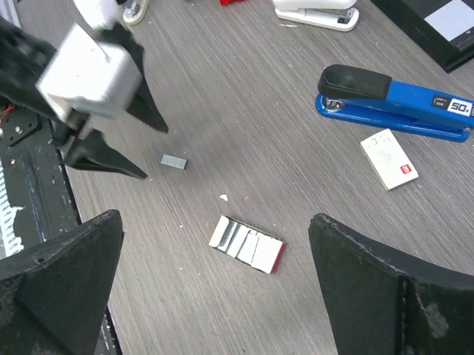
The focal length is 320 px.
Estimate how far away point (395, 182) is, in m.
0.308
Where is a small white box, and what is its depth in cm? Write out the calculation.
Pixel: (389, 159)
Opposite edges: (374, 134), (403, 183)
Span in the image = √((403 - 374)² + (183 - 134)²) = 57 px
Actual span ≈ 5.6 cm
Distance = focal length × actual span / span in the image = 320 × 5.6 / 57 = 31.4 cm
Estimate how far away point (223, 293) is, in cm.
34.9
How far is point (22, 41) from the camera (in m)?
0.247
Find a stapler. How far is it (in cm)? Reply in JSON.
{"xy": [396, 103], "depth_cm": 29.9}
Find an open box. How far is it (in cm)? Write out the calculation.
Pixel: (246, 244)
Opposite edges: (215, 228), (278, 259)
Span in the image = √((278 - 215)² + (259 - 228)²) = 70 px
Actual span ≈ 7.5 cm
Distance = focal length × actual span / span in the image = 320 × 7.5 / 70 = 34.3 cm
